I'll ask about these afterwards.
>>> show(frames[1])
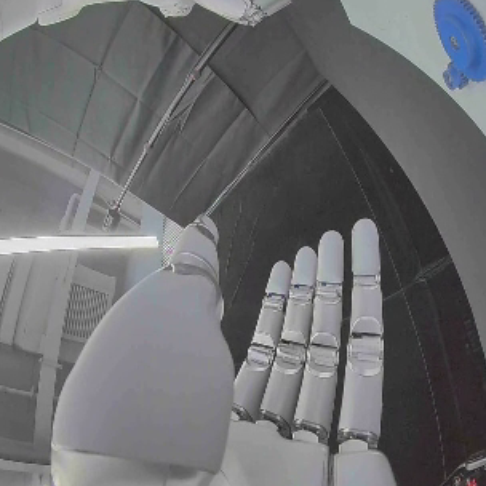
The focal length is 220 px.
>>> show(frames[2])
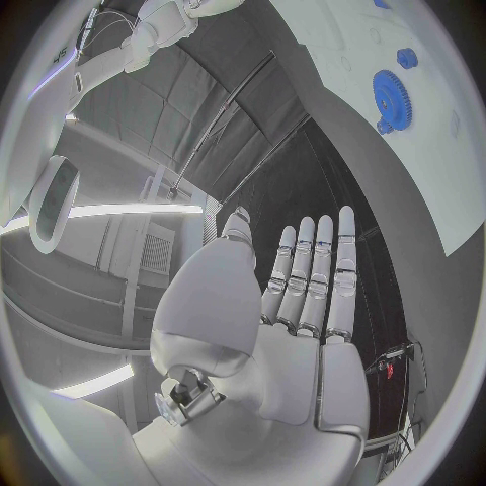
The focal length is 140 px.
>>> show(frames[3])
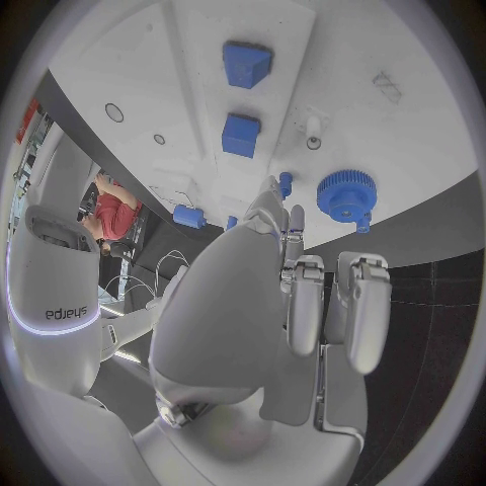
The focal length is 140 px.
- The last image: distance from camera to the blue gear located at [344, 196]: 3.8 inches.
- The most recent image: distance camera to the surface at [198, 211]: 10.4 inches.
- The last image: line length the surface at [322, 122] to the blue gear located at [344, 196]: 2.2 inches.
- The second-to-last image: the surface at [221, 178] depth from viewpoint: 45.8 inches.
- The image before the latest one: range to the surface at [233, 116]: 31.6 inches.
